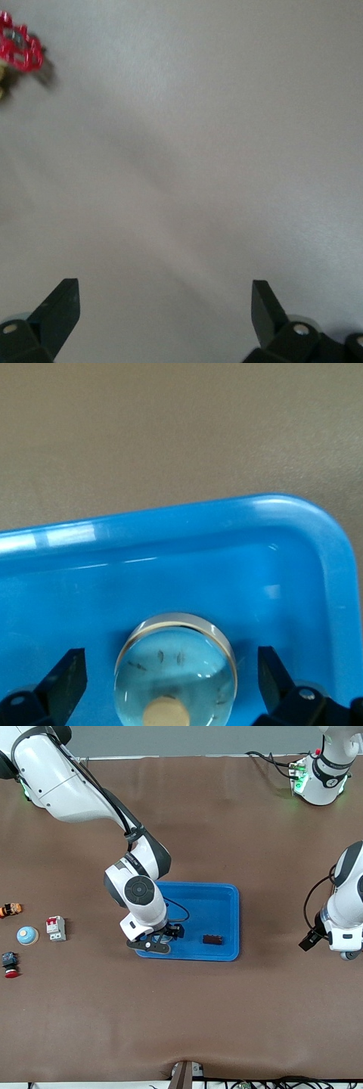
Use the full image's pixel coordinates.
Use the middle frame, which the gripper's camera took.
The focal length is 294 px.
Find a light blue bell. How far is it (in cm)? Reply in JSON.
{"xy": [175, 665], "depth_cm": 13.0}
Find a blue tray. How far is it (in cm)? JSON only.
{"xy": [175, 517], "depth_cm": 12.5}
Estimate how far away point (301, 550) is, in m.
0.13
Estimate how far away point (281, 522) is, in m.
0.12
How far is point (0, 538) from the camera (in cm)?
12.9
